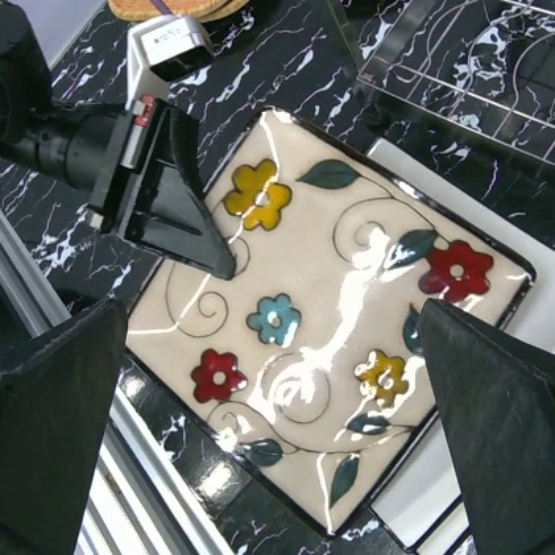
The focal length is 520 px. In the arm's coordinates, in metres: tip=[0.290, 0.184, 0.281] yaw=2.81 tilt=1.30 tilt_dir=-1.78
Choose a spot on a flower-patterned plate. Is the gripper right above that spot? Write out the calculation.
Flower-patterned plate: pixel (294, 356)
Where the gripper would land: (407, 393)
Error right in the image ≈ -0.069 m
Error up in the image ≈ 0.026 m
Image right, in the arm's axes = (cos(yaw), sin(yaw)) = (cos(2.81), sin(2.81)) = (-0.946, 0.326)
Image up, in the arm's axes = (-sin(yaw), cos(yaw)) = (-0.326, -0.946)
Move = error right × image right + error up × image up = -0.069 × (-0.946, 0.326) + 0.026 × (-0.326, -0.946) = (0.057, -0.047) m
New position = tip + move = (0.290, 0.184) + (0.057, -0.047) = (0.347, 0.137) m
Distance to move = √(0.057² + (-0.047)²) = 0.074 m
Lined up (within 0.02 m)? 0.074 ≥ 0.02, so no
